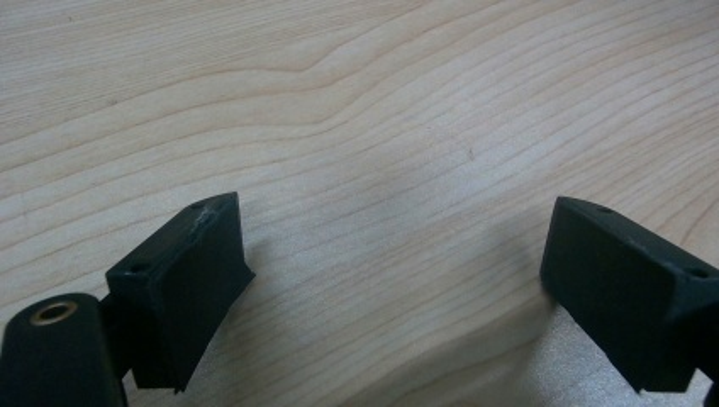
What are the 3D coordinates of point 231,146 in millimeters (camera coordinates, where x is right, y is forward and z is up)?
(-41, 119, 19)

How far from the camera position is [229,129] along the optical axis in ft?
0.400

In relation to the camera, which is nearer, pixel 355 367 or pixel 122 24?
pixel 355 367

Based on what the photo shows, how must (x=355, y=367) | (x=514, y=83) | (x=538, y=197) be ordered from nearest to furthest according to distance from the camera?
1. (x=355, y=367)
2. (x=538, y=197)
3. (x=514, y=83)

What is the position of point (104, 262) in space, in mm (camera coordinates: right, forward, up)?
(-71, 102, -16)

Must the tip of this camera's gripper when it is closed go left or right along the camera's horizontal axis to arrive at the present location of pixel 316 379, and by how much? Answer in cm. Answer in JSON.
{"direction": "left", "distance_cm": 2.0}

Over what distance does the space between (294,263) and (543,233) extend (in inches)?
2.82

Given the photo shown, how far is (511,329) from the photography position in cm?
9.4

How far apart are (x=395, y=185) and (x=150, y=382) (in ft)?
0.256

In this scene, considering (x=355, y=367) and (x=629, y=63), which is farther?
(x=629, y=63)

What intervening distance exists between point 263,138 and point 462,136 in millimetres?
65

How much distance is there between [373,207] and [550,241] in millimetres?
47

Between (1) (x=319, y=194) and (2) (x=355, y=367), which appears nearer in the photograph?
(2) (x=355, y=367)

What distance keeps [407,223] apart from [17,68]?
15.2 centimetres

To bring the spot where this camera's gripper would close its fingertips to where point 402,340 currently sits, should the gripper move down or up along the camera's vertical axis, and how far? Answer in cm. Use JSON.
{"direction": "down", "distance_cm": 2.7}

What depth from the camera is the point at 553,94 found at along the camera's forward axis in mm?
129

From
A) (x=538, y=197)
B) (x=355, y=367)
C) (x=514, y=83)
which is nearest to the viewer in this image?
(x=355, y=367)

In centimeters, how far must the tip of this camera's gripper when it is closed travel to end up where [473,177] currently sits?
3.0

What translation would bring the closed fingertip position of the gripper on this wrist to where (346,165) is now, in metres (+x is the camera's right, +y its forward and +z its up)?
(-0.014, 0.002, 0.020)

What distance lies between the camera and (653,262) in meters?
0.062

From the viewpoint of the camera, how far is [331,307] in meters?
0.096

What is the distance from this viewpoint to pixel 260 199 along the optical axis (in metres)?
0.110

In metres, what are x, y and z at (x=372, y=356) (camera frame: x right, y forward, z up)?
(0.003, 0.091, -0.038)

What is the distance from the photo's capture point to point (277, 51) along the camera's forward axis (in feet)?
0.453

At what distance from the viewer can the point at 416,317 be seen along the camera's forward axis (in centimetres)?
9.5

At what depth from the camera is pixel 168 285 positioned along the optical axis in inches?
2.34

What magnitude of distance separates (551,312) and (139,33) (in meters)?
0.173
